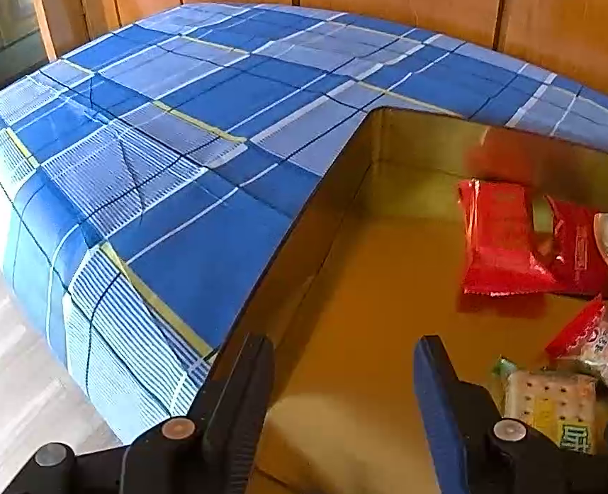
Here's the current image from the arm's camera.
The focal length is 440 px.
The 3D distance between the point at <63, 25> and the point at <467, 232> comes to 2.50 m.
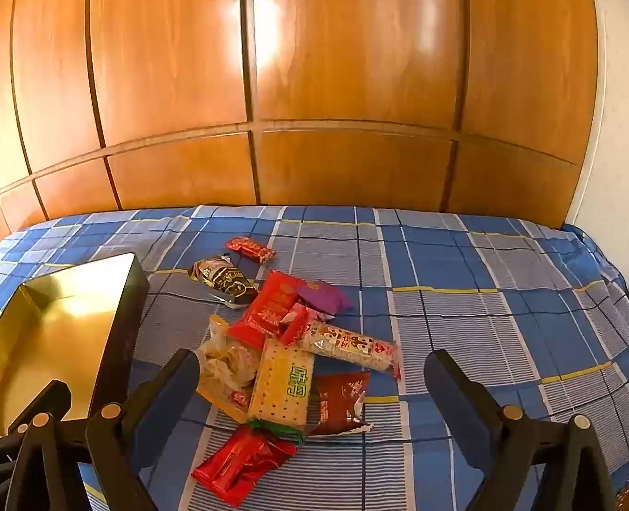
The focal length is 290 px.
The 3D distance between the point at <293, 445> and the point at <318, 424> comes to 0.03 m.
